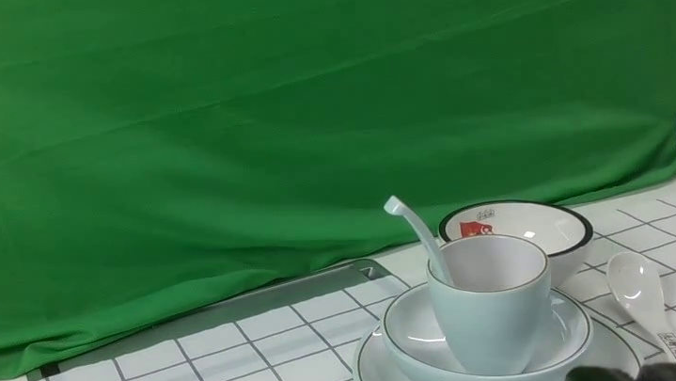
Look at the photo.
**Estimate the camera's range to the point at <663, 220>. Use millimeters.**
The depth is 775 mm.

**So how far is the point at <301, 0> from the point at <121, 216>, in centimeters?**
21.5 cm or so.

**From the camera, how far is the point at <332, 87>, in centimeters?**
Somewhere near 68.9 cm.

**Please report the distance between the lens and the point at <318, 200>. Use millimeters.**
Roughly 713 mm from the viewpoint.

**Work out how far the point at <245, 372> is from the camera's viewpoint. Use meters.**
0.586 m from the camera.

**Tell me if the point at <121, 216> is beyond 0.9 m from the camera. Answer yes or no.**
no

